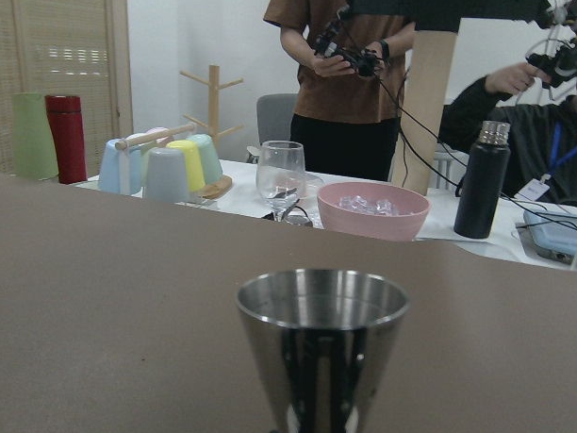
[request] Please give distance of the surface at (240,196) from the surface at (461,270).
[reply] 54.7 cm
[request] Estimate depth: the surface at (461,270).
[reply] 45.7 cm
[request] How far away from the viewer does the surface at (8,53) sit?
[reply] 151.5 cm
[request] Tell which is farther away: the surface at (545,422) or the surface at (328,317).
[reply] the surface at (545,422)
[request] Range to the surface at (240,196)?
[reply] 91.7 cm
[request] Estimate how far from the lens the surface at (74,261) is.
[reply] 48.1 cm
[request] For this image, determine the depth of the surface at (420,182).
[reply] 90.3 cm
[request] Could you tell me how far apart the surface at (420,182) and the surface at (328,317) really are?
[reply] 83.0 cm
